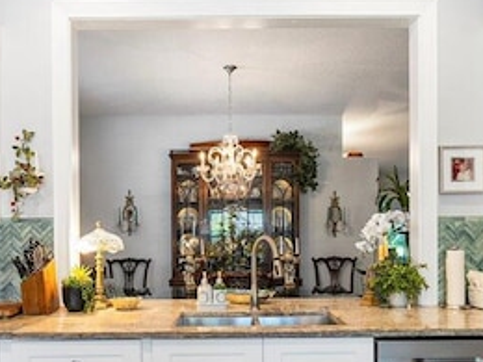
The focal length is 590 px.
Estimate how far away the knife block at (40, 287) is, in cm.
283.2
